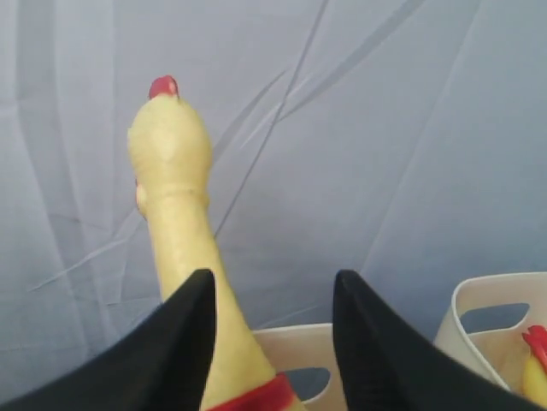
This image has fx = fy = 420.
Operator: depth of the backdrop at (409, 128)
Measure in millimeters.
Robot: About 368 millimeters.
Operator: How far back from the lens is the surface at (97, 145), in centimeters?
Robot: About 29.2 centimeters.
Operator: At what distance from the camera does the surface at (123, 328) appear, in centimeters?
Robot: About 38.9 centimeters.
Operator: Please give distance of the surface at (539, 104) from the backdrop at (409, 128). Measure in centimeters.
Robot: About 13.4 centimeters.
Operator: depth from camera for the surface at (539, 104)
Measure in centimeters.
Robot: About 39.5 centimeters.
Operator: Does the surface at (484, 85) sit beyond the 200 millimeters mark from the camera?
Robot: Yes.
